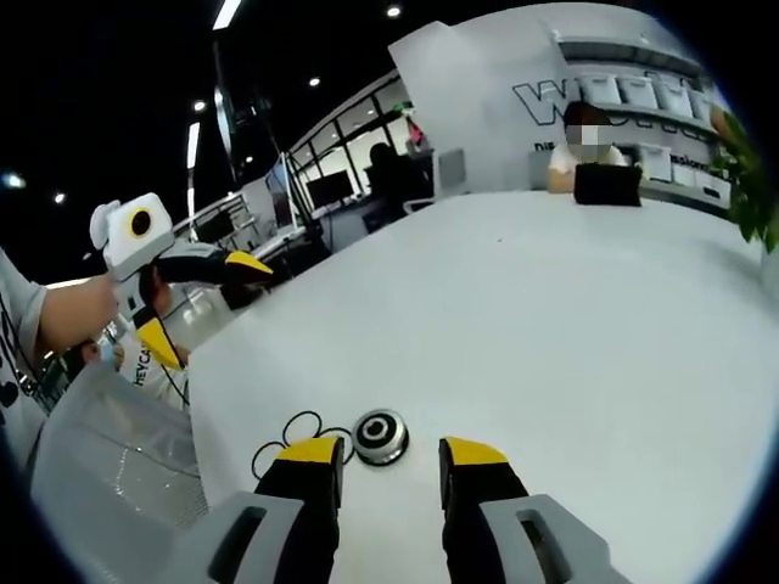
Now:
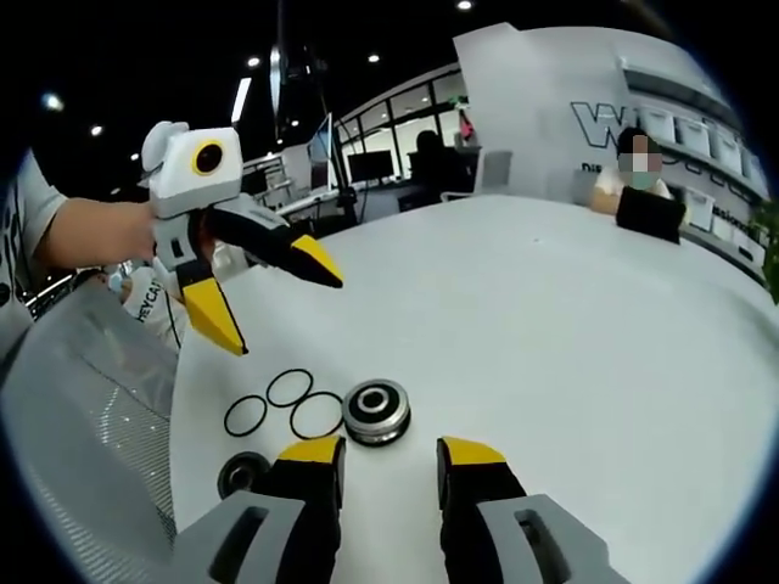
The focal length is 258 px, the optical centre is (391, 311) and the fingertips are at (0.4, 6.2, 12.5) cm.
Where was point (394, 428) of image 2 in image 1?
[396, 448]
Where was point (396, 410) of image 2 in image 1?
[395, 433]
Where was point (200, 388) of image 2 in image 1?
[220, 443]
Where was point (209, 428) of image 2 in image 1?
[241, 478]
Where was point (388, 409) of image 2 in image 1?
[389, 434]
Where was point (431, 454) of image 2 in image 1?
[432, 465]
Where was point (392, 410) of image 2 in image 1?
[392, 434]
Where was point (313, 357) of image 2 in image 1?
[310, 394]
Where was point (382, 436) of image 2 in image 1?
[386, 456]
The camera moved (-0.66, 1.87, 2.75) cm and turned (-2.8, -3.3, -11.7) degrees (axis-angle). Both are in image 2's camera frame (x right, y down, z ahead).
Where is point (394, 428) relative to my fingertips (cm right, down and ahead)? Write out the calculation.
Same point in image 1: (396, 448)
Lens distortion: small
Corrected for the turn = (396, 448) rotated by (2.8, 3.3, 11.7) degrees = (385, 432)
Shift in x = 385 - 394 = -9 px, too small to triangulate
Depth by eye ≈ 13.9 cm
Right of the camera ≈ 0.2 cm
Down from the camera ≈ 6.8 cm
From the fingertips = (right, down, depth) - fingertips = (0.2, 6.8, 13.9) - (0.4, 6.2, 12.5) = (-0.2, 0.6, 1.4) cm
Would closing now pinch that exact spot? maybe
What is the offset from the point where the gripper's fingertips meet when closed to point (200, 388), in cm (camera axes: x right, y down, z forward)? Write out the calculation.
Same point in image 1: (220, 443)
Lens distortion: too large to triangulate
Depth by eye ≈ 20.5 cm
Right of the camera ≈ -19.8 cm
Down from the camera ≈ 8.0 cm
From the fingertips = (right, down, depth) - fingertips = (-19.8, 8.0, 20.5) - (0.4, 6.2, 12.5) = (-20.2, 1.8, 8.0) cm
Would closing now pinch that exact spot? no
